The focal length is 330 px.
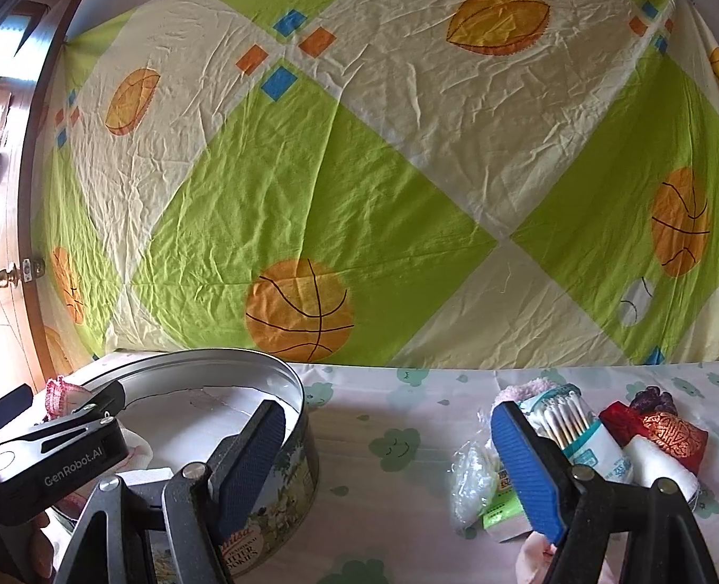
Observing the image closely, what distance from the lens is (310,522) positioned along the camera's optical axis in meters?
0.183

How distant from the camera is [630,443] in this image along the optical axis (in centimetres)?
16.5

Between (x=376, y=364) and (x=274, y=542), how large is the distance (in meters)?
0.293

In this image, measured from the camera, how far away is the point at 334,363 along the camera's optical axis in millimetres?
440

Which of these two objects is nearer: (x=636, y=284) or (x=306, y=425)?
(x=306, y=425)

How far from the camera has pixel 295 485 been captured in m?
0.181

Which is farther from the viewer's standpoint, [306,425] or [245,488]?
[306,425]

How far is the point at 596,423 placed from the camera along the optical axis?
0.567 feet

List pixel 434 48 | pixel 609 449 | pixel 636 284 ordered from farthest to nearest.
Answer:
pixel 636 284 > pixel 434 48 > pixel 609 449

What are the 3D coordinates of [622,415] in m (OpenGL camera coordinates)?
(0.238, -0.108, -0.208)

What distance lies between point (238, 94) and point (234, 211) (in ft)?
0.528

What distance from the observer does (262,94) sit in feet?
1.128

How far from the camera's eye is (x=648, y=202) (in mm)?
296

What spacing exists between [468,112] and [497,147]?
0.169 feet

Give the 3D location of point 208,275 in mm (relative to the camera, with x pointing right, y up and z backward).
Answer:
(-207, 26, -412)

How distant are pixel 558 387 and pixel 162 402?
1.362 ft

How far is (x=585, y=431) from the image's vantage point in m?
0.174

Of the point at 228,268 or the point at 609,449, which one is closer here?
the point at 609,449

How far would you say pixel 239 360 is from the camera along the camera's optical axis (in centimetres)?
34.7

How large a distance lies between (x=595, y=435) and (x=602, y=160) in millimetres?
326

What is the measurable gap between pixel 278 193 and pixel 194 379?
24.5cm

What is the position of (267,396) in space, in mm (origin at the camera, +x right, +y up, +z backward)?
(-103, -113, -334)

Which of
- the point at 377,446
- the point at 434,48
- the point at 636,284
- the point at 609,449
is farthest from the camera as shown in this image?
the point at 636,284
